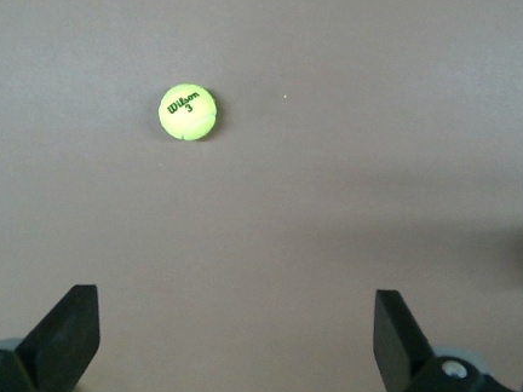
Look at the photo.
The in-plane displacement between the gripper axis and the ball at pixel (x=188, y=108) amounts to 8 centimetres left and 6 centimetres up.
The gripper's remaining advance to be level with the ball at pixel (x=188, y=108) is 39 centimetres.
